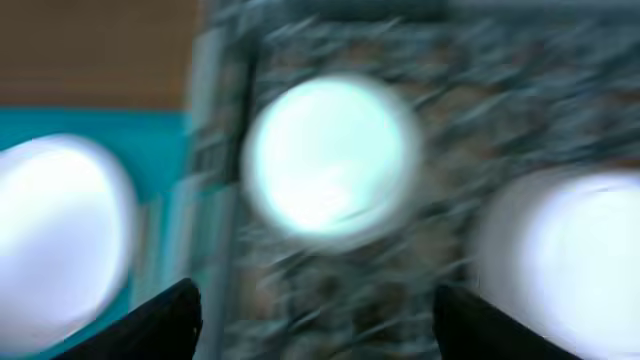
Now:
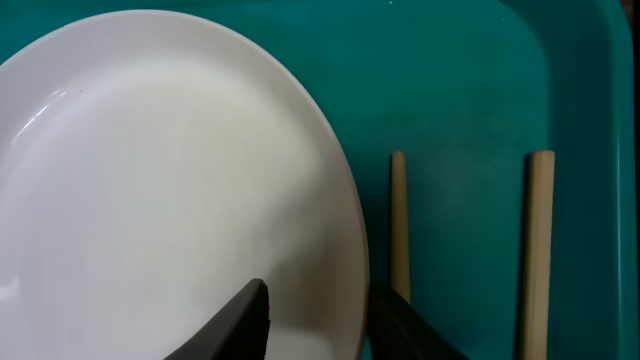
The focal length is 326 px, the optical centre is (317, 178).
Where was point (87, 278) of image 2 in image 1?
[39, 243]
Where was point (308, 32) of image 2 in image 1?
[138, 144]
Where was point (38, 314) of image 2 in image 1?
[16, 258]
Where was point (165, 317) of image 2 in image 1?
[70, 259]
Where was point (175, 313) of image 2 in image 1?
[74, 257]
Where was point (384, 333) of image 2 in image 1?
on the gripper
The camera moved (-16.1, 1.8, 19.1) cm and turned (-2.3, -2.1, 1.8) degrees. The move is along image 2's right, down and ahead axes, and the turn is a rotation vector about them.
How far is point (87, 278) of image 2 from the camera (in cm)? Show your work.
Match in image 1: (39, 243)
Lens distortion: small
Without the rotation = (39, 243) rotated by (2.3, 2.1, -1.8) degrees = (63, 236)
Shift in y = 236 - 278 = -42 px
Pixels from centre = 236 - 178 = 58 px
Depth = (focal length * move down - pixels from centre * move ahead) / shift = (326 * 1.8 - 58 * 19.1) / (-42) = (586.8 - 1107.8) / (-42) = -521 / (-42) = 12.4 cm
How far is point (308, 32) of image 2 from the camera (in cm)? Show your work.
Match in image 1: (138, 144)
Lens distortion: small
Without the rotation = (138, 144) rotated by (2.3, 2.1, -1.8) degrees = (151, 137)
Shift in x = 151 - 308 = -157 px
Pixels from centre = 151 - 317 = -166 px
Depth = (focal length * move right - pixels from centre * move ahead) / shift = (326 * (-16.1) - (-166) * 19.1) / (-157) = (-5248.6 - (-3170.6)) / (-157) = -2078 / (-157) = 13.2 cm
